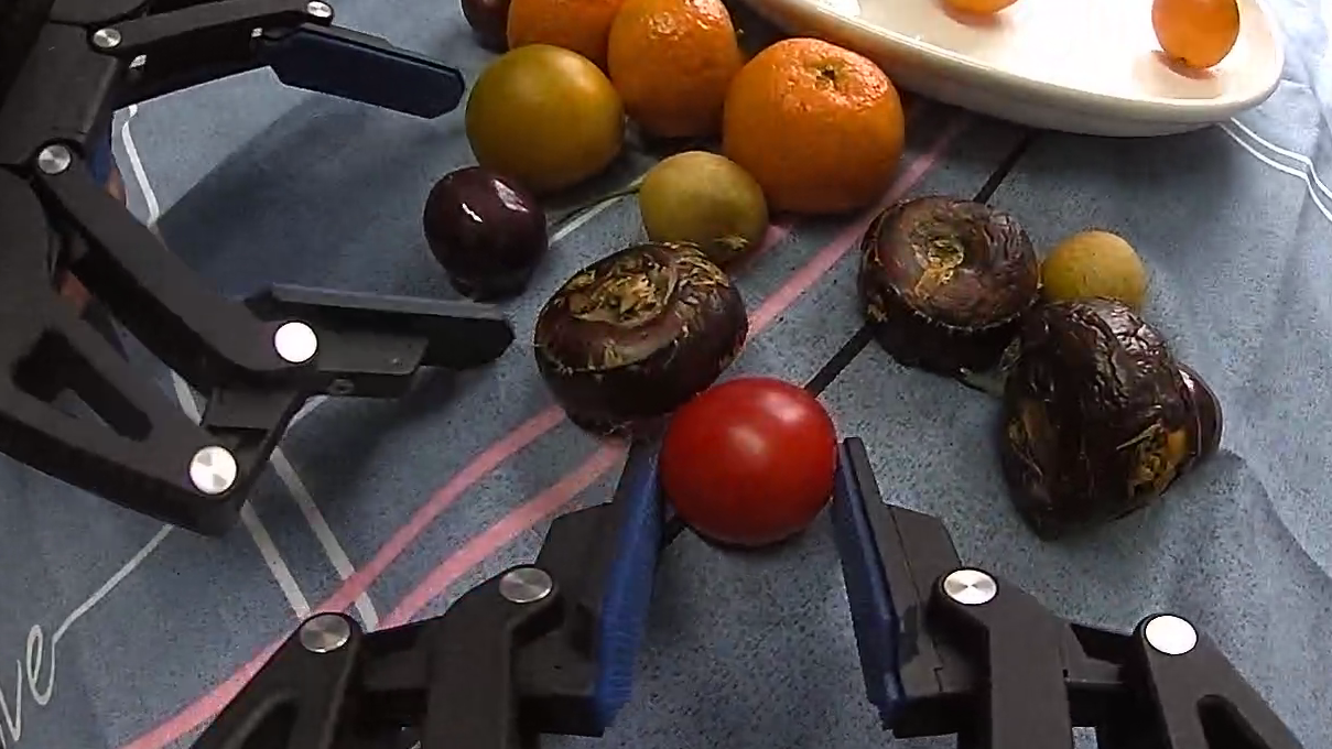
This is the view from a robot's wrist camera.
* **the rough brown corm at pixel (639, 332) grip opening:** 4 centimeters
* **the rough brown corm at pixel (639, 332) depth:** 12 centimeters
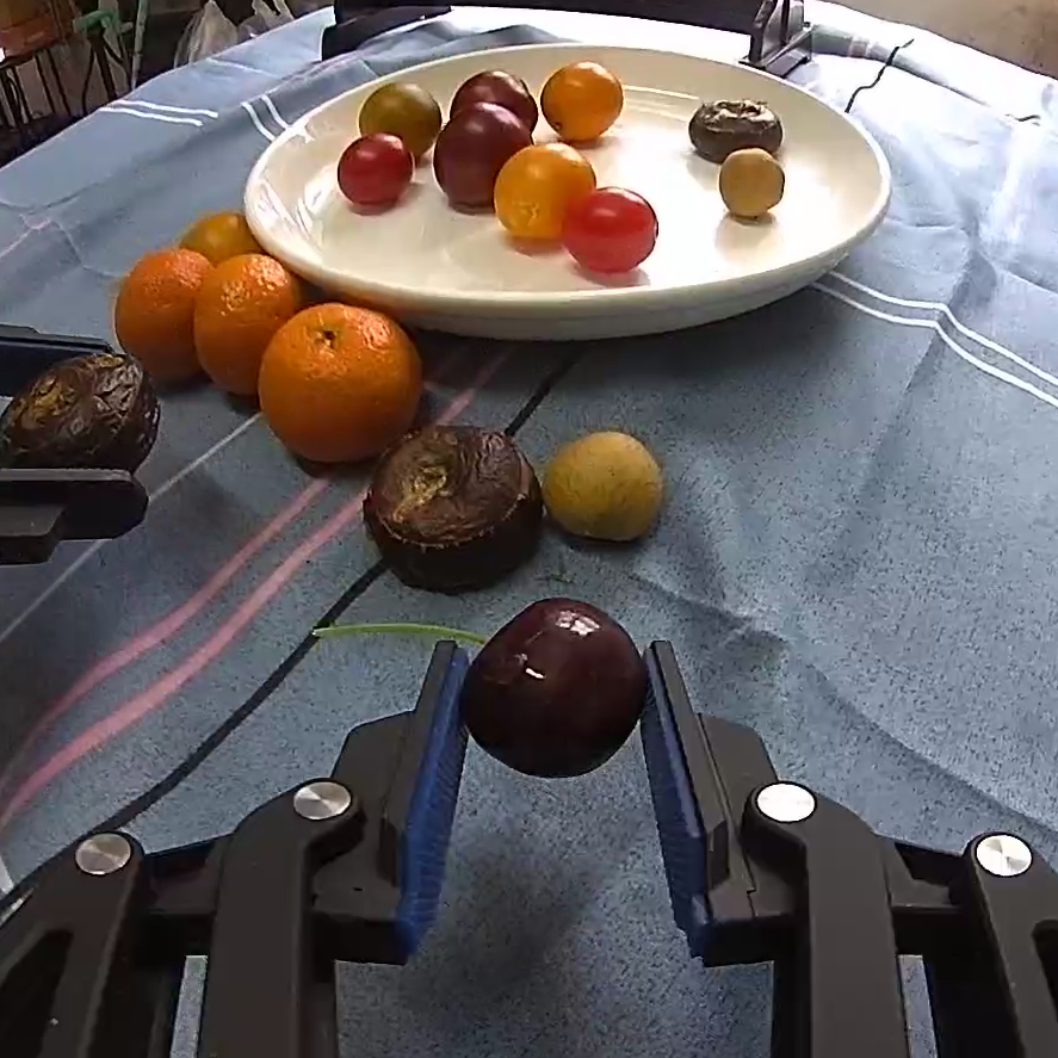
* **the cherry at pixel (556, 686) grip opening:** 3 centimeters
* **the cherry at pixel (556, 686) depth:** 10 centimeters
